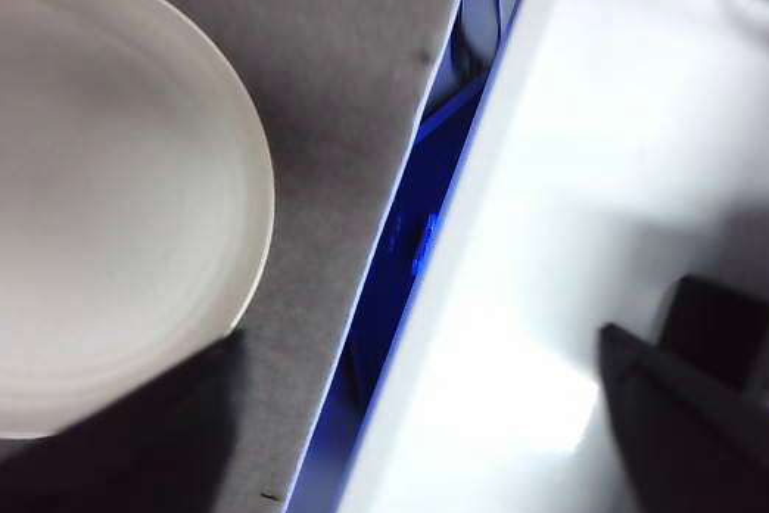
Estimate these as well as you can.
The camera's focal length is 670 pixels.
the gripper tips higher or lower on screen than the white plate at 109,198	lower
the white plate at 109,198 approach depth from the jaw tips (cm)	18
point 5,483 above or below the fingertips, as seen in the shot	below
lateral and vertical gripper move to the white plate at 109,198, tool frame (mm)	left by 140; down by 27
